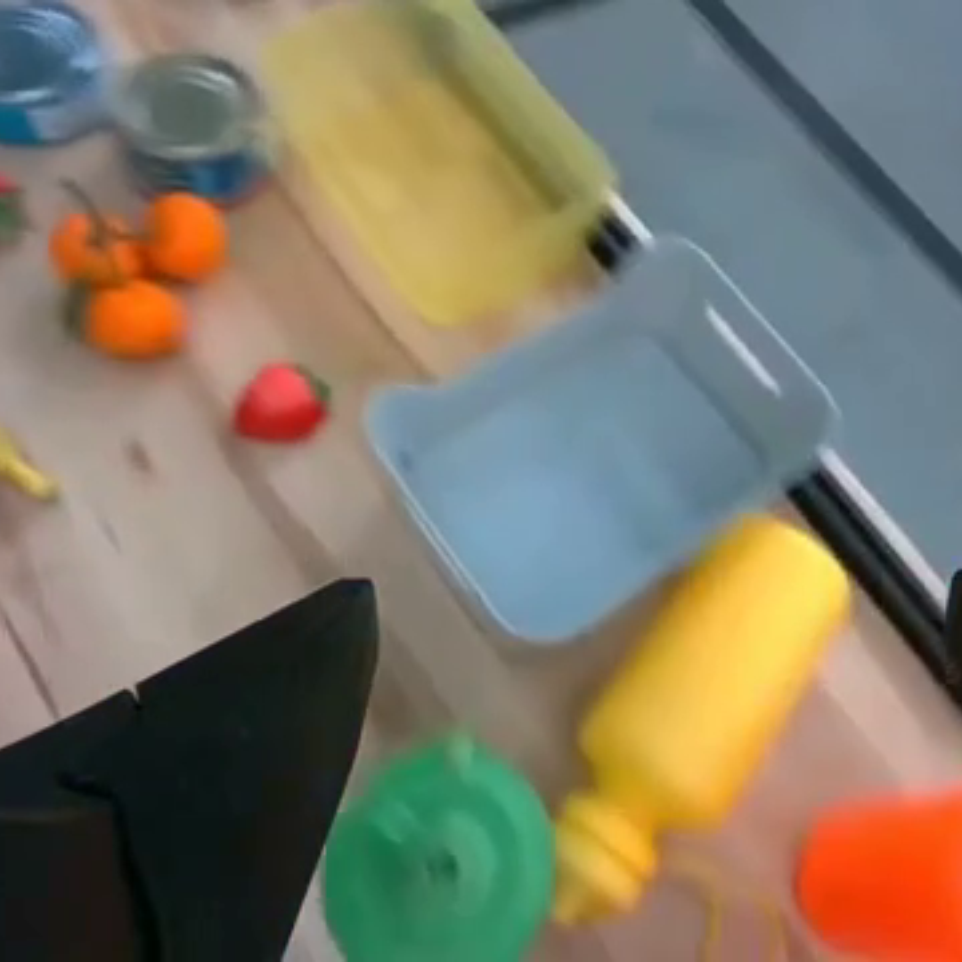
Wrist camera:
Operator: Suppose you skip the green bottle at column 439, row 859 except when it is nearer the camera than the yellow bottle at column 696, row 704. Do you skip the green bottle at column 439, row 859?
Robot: no
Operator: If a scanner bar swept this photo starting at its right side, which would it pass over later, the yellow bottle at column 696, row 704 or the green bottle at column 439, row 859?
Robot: the green bottle
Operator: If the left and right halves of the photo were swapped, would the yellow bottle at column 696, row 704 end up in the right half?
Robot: no
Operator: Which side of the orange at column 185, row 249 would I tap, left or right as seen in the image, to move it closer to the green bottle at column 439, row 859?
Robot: left
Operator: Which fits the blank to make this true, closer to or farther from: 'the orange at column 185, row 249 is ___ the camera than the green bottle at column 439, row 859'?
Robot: farther from
